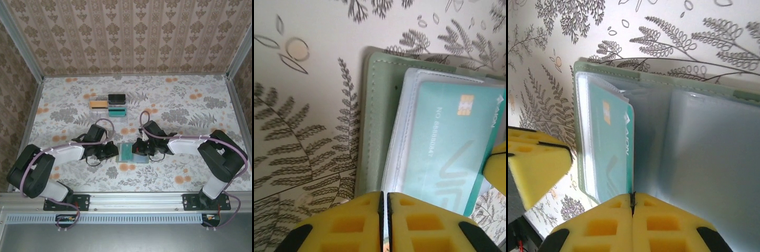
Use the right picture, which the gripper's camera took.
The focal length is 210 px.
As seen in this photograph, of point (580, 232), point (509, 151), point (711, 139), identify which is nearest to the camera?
point (580, 232)

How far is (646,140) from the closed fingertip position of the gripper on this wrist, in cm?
3.1

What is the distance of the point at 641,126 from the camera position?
0.335 ft

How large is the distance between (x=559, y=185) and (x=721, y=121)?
0.586 feet

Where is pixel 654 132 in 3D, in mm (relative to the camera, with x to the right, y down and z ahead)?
(10, 3, 101)

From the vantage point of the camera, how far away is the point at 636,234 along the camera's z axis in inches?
2.32

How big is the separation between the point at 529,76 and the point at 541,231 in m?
0.22

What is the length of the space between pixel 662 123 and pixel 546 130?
0.453ft

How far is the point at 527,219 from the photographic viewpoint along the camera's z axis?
0.32 metres

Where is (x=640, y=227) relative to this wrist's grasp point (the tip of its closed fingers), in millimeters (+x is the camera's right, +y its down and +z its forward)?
(3, -4, -31)

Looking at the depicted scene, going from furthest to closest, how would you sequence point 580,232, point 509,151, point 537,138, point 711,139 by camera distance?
point 537,138, point 509,151, point 711,139, point 580,232

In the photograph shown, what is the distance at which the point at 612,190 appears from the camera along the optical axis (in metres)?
0.13

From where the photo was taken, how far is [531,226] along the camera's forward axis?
31.5cm

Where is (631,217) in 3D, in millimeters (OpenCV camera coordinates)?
(-1, 31, 69)

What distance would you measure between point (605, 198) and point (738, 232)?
3.27 inches

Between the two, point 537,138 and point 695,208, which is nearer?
point 695,208

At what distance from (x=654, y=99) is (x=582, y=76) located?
6.3 cm

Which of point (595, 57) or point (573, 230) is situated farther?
point (595, 57)

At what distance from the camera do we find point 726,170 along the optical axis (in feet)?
0.27

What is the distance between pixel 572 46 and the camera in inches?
5.42

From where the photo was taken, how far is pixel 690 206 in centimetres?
10.0

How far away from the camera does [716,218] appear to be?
9.2 cm

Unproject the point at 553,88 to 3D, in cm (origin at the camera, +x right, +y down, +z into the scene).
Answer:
(-6.7, -3.1, 16.8)

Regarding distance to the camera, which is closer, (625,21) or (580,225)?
(580,225)

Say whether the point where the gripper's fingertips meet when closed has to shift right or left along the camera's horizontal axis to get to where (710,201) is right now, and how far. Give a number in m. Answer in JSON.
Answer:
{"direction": "right", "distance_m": 0.035}

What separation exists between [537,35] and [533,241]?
12.22 inches

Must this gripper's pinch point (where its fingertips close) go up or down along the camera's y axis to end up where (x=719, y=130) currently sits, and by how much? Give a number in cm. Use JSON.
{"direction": "up", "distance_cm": 3.4}
